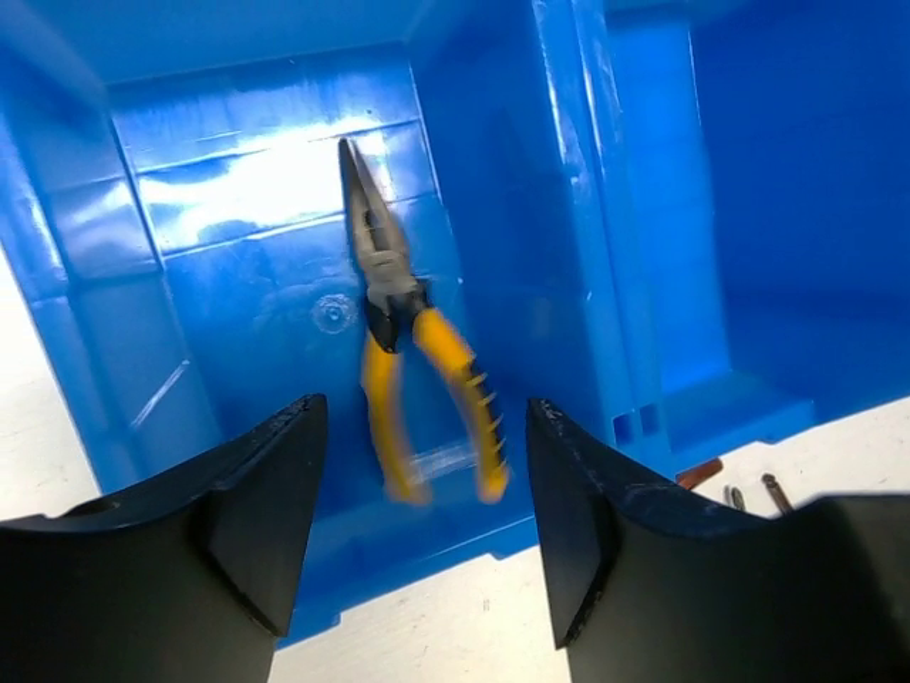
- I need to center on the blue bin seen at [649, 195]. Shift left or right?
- Right
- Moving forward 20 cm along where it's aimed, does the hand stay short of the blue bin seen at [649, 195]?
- No
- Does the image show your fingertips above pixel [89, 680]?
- Yes
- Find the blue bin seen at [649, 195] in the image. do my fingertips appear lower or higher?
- Lower
